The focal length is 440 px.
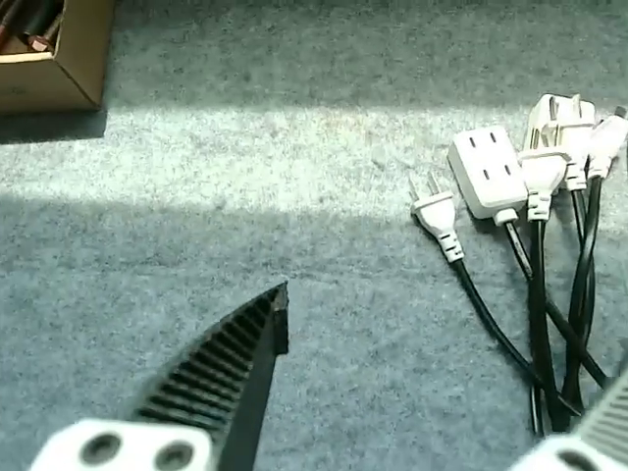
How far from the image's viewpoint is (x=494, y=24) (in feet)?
0.962

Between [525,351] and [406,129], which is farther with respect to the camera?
[406,129]

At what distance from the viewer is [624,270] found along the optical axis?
0.239 m

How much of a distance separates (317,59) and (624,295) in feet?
0.744

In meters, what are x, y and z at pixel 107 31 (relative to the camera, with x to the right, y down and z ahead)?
(-0.141, -0.140, 0.304)

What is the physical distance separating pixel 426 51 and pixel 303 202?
0.429ft

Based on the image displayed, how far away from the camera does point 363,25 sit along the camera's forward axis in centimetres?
29.9

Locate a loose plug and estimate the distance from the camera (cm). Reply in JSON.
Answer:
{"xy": [434, 208], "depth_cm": 24.4}

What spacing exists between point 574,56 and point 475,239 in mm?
142

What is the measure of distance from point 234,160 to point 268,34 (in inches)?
3.77

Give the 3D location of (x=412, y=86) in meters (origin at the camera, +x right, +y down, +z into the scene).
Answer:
(0.063, -0.095, 0.282)

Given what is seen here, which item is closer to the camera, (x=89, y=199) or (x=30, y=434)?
(x=30, y=434)

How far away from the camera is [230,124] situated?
0.924ft

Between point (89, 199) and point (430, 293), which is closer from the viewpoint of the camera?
point (430, 293)

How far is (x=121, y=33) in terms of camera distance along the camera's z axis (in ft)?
1.016

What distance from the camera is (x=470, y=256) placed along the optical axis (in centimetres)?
24.6

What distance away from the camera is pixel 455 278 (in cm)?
24.3

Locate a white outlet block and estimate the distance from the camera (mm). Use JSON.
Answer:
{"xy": [488, 170], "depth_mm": 238}

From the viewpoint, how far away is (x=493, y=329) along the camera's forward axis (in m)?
0.229
